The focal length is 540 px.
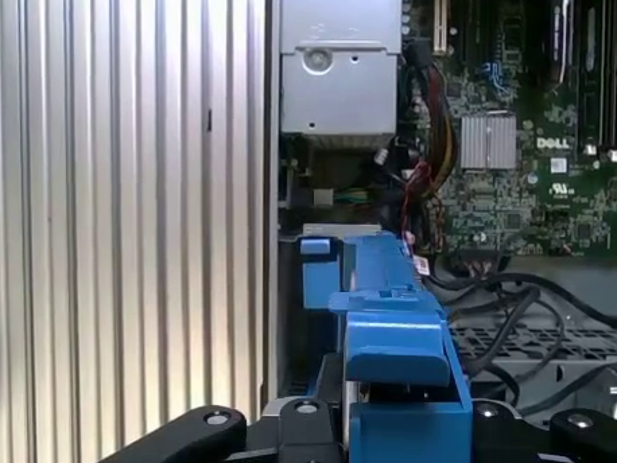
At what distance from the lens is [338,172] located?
43.2 centimetres

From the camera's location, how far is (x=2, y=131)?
46.8 cm

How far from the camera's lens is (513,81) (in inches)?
16.48

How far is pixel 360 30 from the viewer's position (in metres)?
0.28

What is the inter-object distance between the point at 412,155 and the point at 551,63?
11.4cm

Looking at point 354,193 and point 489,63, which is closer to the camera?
point 354,193

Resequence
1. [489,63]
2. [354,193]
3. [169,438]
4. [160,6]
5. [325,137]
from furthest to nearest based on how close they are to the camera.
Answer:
[160,6]
[489,63]
[354,193]
[325,137]
[169,438]

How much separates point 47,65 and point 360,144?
0.29 meters

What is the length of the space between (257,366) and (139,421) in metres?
0.11

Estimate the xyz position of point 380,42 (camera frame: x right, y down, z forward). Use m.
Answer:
(0.039, -0.102, 0.282)

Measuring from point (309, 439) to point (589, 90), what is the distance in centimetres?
40.2

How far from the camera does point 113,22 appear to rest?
1.493 ft

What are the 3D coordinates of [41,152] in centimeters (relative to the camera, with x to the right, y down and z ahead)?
(-22.8, -6.8, 46.3)

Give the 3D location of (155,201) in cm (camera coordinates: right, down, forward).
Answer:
(-13.0, -2.6, 46.2)

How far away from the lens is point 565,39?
1.141 ft

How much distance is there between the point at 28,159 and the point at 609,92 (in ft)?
1.59

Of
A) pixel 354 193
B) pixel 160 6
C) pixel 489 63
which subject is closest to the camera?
pixel 354 193

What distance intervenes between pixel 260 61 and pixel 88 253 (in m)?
0.22

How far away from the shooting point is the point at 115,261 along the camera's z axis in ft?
1.53

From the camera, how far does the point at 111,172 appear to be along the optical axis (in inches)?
18.15

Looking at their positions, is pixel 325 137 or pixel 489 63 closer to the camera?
pixel 325 137

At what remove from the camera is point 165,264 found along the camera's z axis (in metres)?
0.47
